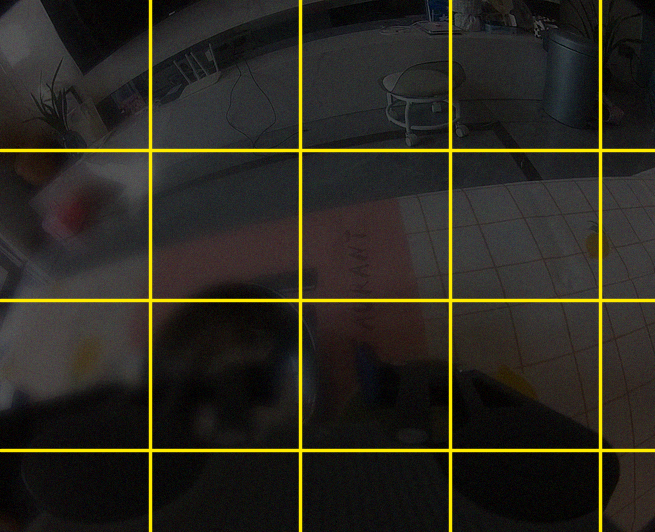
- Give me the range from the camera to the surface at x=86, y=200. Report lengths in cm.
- Maybe 145.0 cm.
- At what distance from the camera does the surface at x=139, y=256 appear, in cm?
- It's roughly 35.4 cm from the lens.
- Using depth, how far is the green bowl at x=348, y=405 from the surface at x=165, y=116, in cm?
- The distance is about 142.4 cm.
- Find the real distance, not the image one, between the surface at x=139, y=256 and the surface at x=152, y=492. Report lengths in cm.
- Estimated: 38.7 cm.
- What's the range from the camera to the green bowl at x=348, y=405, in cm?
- Roughly 15.3 cm from the viewpoint.
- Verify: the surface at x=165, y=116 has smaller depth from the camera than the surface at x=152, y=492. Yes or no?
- No.
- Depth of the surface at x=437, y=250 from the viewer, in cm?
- Looks like 24.9 cm.
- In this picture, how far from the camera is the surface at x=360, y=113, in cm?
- Depth: 113.5 cm.
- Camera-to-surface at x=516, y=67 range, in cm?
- Roughly 86.0 cm.
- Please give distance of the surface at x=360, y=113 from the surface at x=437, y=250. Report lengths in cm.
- Roughly 109.9 cm in a straight line.
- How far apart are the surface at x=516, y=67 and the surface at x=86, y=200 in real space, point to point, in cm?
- About 238.1 cm apart.
